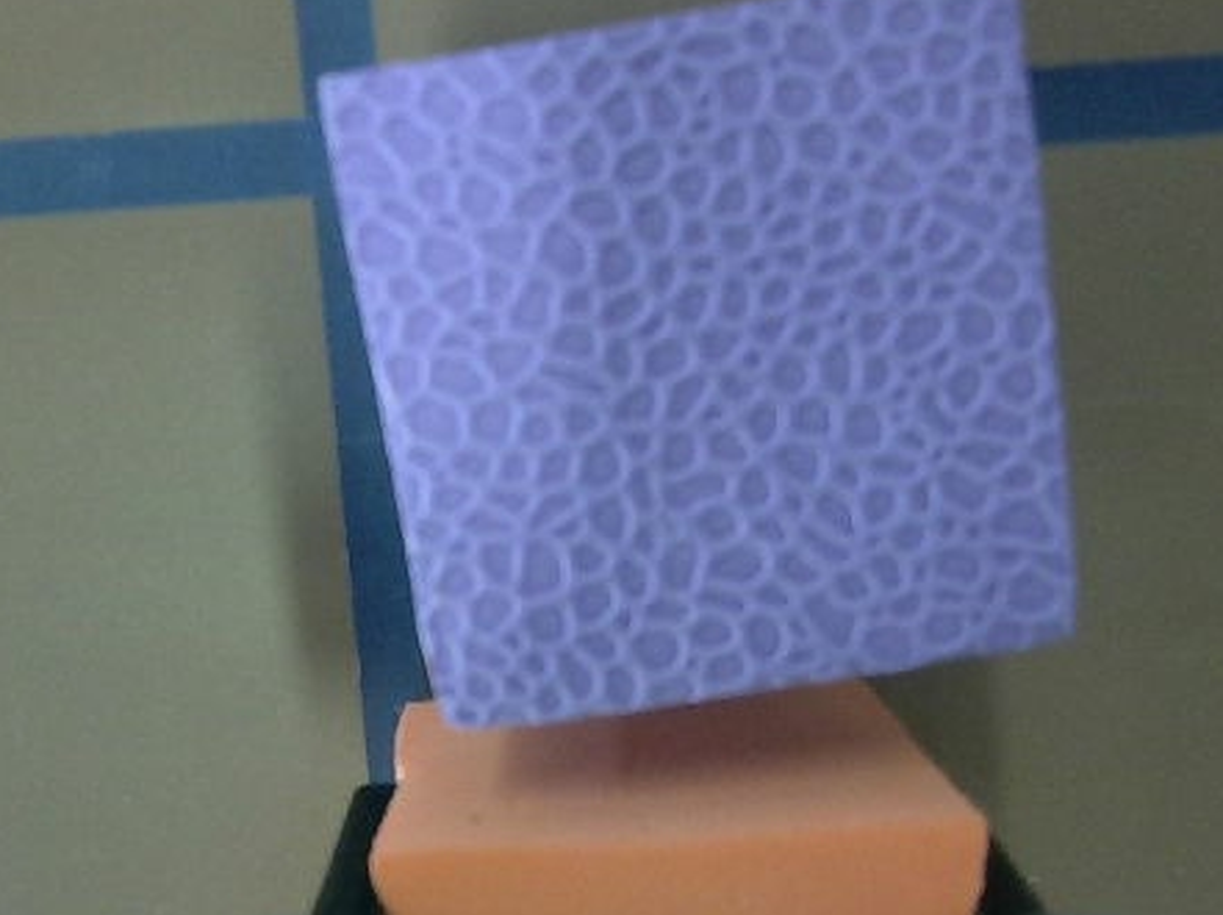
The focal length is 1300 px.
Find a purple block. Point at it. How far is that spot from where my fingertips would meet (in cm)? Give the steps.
Where the fingertips would meet: at (659, 849), depth ≈ 15.9 cm
Purple block: at (700, 273), depth ≈ 11.1 cm
Ahead = object depth − fingertip depth = 11.1 − 15.9 = -4.8 cm
Right of the fingertips ≈ 0.0 cm
Down from the fingertips ≈ -6.1 cm
Straight-line distance = √(ahead² + right² + down²) = √((-4.8)² + 0.0² + (-6.1)²) = 7.8 cm
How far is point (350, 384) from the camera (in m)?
0.177
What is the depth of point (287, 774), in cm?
18.9
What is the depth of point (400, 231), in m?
0.111
